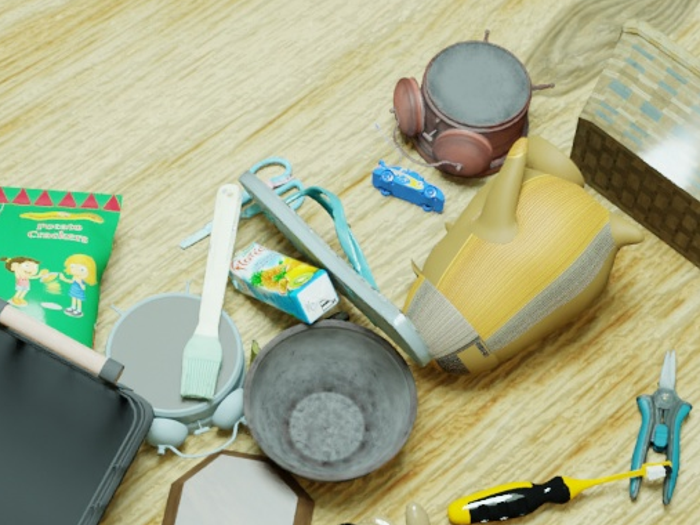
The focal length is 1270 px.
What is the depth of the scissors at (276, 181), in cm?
118.8
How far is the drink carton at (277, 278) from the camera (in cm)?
110.9
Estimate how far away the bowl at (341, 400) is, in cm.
107.9
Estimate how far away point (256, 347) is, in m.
1.114
